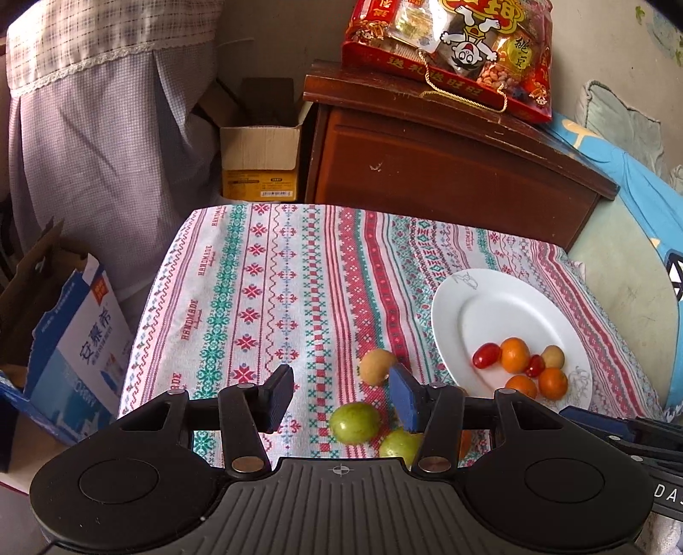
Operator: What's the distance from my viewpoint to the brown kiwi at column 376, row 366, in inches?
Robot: The depth of the brown kiwi at column 376, row 366 is 9.0 in.
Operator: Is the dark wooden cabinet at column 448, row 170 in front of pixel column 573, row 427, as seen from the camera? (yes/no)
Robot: no
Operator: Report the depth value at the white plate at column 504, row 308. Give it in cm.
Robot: From the lens, the white plate at column 504, row 308 is about 32.7 cm away.
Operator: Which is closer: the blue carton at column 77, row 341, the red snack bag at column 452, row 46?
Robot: Of the blue carton at column 77, row 341 and the red snack bag at column 452, row 46, the shallower in depth is the blue carton.
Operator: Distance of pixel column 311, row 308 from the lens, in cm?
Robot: Along the camera's viewing axis, pixel column 311, row 308 is 28.2 cm out.
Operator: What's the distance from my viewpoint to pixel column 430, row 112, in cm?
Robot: Looking through the camera, pixel column 430, row 112 is about 29.3 cm away.
